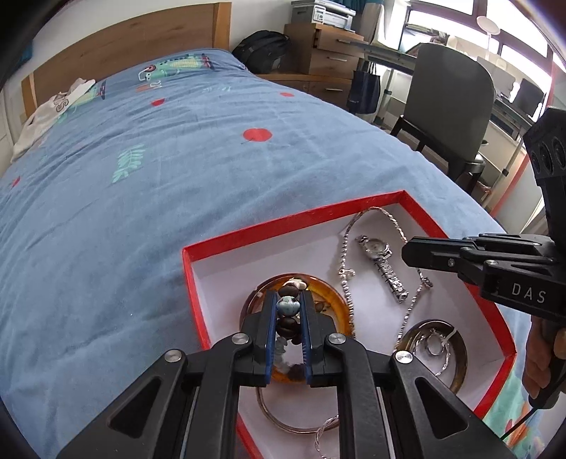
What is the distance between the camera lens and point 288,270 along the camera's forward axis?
0.543 ft

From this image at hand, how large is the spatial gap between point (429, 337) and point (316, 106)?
1.673ft

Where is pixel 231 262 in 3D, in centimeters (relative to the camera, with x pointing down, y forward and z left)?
(1.6, 15.2, 4.0)

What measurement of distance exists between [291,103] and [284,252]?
422 mm

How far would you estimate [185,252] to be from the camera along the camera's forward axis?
0.128m

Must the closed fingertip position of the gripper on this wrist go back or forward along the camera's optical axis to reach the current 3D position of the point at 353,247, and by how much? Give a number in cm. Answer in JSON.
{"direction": "forward", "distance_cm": 5.6}

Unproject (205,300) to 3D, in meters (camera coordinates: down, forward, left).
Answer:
(0.042, 0.142, 0.058)

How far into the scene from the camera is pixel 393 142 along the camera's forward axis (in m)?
0.362

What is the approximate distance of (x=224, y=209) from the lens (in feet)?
0.639

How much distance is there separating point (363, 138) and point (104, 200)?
0.398 m

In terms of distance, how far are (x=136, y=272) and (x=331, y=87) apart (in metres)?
1.726

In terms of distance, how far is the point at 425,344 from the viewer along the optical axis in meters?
0.134

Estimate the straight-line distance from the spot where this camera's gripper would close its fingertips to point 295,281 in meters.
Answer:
0.011

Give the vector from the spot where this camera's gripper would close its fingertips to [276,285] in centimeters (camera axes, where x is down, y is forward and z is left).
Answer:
(-0.4, 1.7, 0.8)

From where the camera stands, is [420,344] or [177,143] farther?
[177,143]

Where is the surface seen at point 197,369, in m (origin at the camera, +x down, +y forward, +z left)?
(0.046, 0.064, 0.033)

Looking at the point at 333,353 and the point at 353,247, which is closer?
the point at 333,353

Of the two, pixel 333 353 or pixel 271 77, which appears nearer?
pixel 333 353

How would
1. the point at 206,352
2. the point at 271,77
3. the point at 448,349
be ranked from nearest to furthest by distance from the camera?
the point at 206,352, the point at 448,349, the point at 271,77

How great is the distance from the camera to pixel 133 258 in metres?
0.149

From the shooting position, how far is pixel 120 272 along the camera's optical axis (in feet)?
0.456

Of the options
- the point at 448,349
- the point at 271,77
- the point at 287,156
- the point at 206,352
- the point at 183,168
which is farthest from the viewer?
the point at 271,77

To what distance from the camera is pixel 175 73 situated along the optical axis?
2.245 ft

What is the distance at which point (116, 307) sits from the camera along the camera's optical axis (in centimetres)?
12.1

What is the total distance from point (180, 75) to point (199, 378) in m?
1.083

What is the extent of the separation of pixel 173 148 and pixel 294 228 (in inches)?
9.24

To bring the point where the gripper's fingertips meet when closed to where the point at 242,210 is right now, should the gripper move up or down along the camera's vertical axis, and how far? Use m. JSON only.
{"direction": "up", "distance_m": 0.063}
